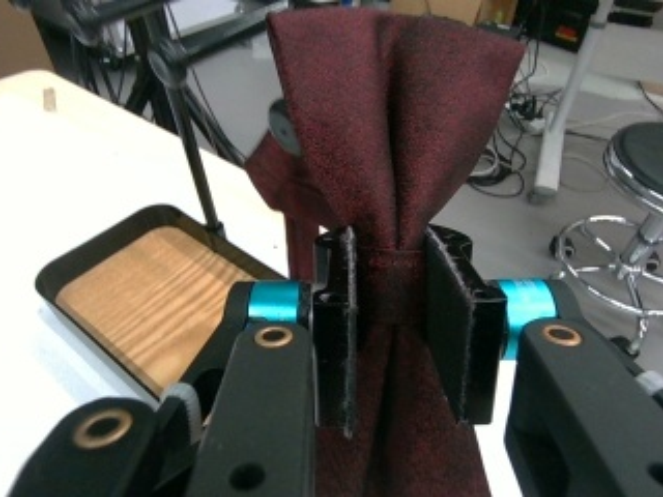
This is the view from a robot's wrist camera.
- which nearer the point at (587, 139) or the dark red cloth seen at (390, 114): The dark red cloth seen at (390, 114).
